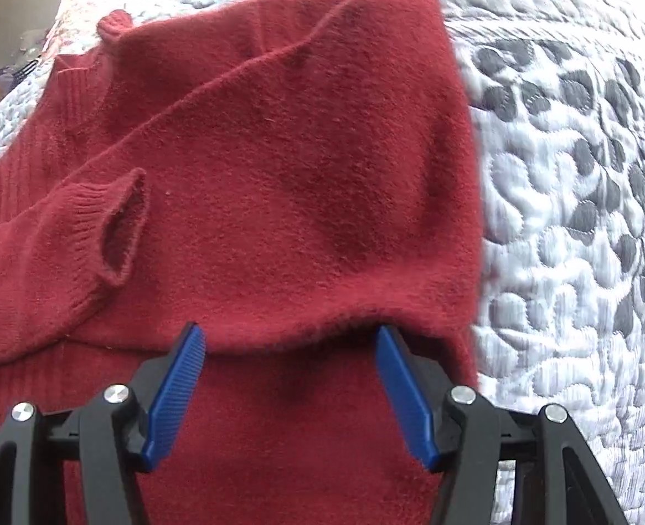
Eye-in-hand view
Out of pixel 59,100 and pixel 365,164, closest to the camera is pixel 365,164.
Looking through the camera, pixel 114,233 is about 17.5 cm away.
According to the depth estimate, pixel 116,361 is 17.4 cm from the camera.
